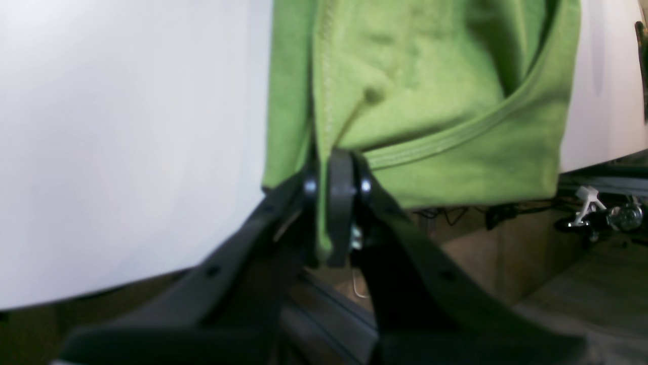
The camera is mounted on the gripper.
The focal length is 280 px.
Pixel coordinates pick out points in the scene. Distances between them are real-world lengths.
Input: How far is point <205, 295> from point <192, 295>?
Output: 0.3 centimeters.
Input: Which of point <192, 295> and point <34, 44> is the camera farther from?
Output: Point <34, 44>.
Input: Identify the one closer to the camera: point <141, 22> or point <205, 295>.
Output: Point <205, 295>.
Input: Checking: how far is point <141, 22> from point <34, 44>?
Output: 3.1 centimeters.
